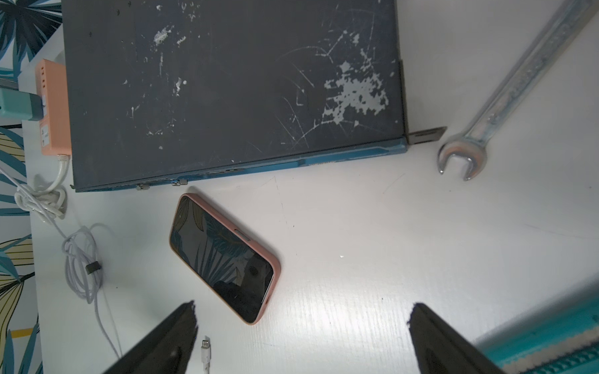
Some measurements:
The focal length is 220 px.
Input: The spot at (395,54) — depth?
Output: 13 centimetres
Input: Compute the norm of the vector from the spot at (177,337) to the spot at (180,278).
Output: 24 centimetres
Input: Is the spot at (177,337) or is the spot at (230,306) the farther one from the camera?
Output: The spot at (230,306)
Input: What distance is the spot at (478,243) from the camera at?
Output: 15 centimetres
